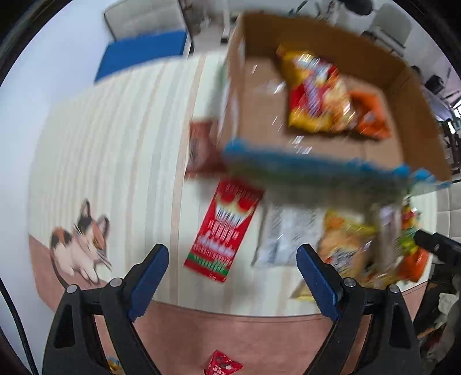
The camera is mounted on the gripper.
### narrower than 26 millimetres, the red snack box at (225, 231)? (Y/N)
N

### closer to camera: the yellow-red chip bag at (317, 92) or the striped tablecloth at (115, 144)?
yellow-red chip bag

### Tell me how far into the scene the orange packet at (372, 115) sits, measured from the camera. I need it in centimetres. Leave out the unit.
18.1

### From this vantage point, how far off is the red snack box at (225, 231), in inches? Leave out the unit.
8.8

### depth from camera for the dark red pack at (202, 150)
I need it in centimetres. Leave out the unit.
24.1

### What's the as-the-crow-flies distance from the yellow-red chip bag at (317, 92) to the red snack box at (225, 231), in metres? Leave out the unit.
0.224

